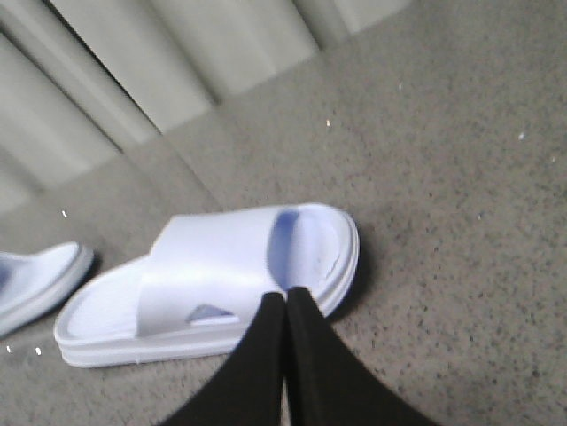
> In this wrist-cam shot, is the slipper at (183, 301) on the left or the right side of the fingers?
That's left.
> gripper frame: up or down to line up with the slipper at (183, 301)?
It's down.
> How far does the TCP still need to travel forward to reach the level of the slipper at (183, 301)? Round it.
The slipper at (183, 301): 11 cm.
